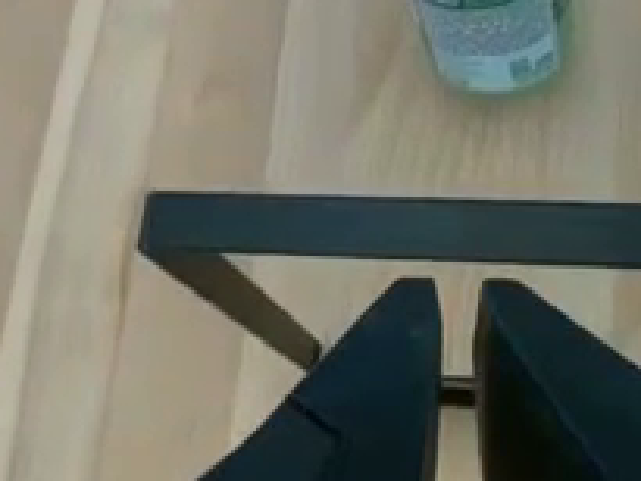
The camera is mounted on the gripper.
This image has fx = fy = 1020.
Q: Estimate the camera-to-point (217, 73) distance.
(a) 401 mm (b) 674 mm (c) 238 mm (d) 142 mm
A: a
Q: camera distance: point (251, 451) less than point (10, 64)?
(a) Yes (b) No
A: a
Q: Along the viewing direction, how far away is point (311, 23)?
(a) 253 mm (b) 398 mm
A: b
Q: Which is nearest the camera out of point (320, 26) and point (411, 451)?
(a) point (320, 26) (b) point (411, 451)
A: b
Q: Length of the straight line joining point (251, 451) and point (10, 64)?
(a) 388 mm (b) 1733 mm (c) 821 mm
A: a
